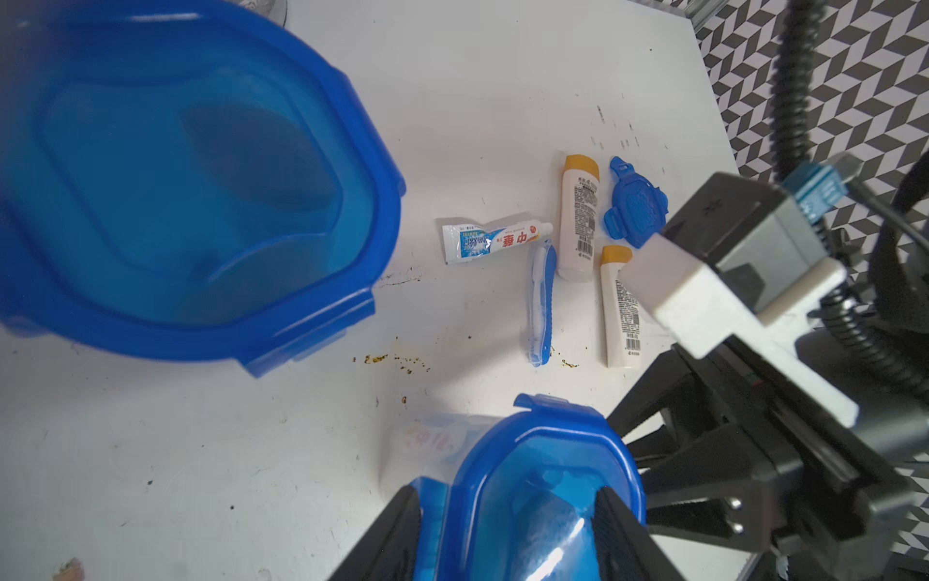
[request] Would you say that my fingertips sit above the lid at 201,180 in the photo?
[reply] no
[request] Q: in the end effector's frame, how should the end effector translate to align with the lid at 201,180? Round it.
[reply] left by 7 cm; up by 8 cm
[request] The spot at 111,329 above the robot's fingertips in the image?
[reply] yes
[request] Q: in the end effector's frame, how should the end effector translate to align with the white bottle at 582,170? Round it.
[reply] right by 9 cm; up by 6 cm
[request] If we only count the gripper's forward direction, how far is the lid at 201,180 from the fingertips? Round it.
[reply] 2 cm
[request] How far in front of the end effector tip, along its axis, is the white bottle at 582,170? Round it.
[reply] 28 cm
